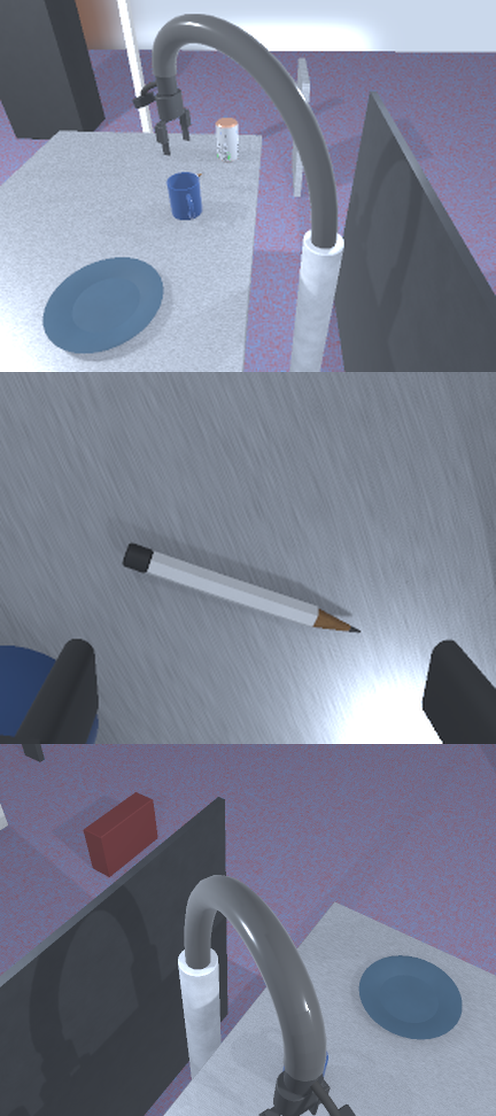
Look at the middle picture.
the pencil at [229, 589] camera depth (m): 0.23
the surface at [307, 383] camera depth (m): 0.21
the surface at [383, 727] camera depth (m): 0.27
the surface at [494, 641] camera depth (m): 0.26
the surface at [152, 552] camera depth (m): 0.22
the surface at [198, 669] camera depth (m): 0.25
